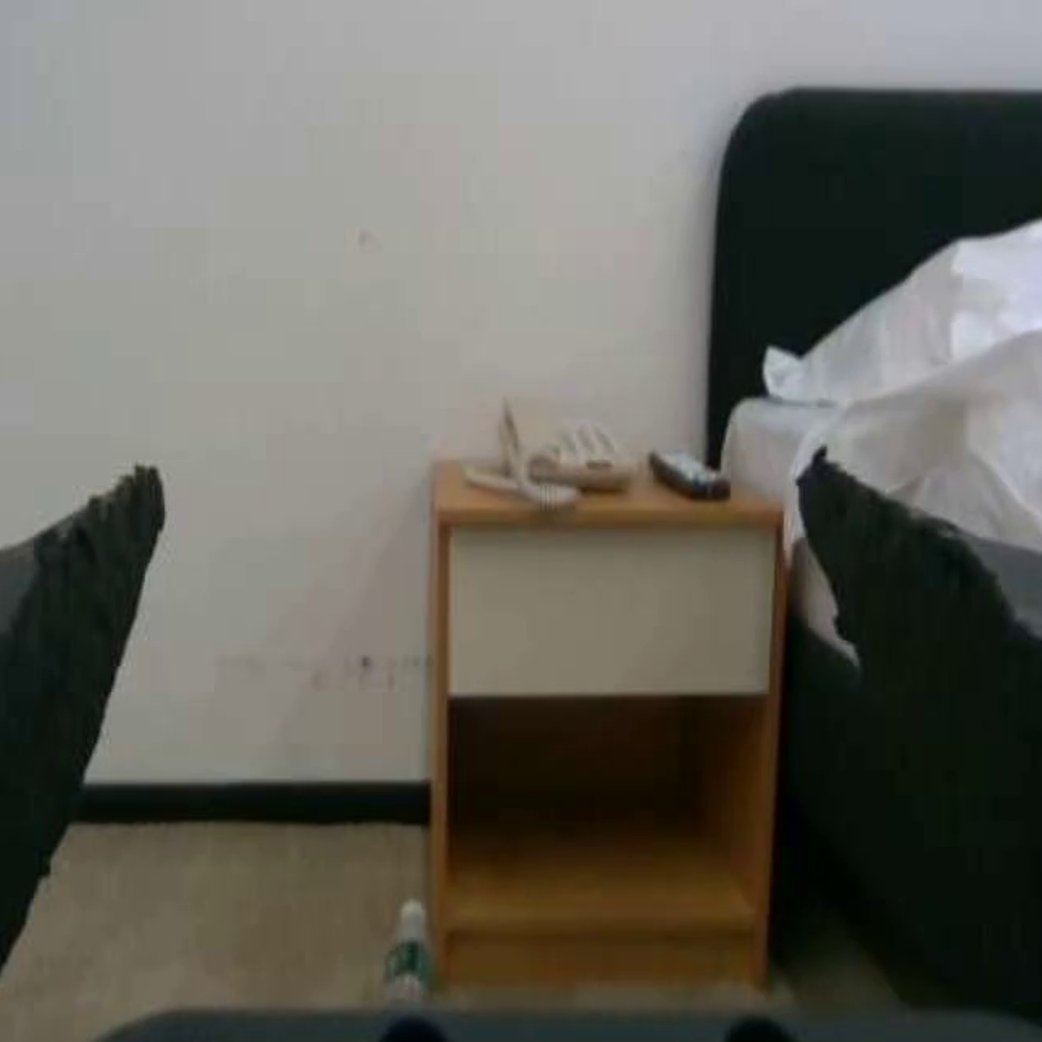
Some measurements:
From the image, the width of the nightstand near (600, 757) is estimated at 42.0cm.
In this photo, of the bottle near (405, 949) and the nightstand near (600, 757), the more distant one is the nightstand.
As far as I can tell, the bed near (1020, 386) is 61.3cm from the camera.
distance from the bottle near (405, 949) to the bed near (1020, 386) is roughly 74.7cm
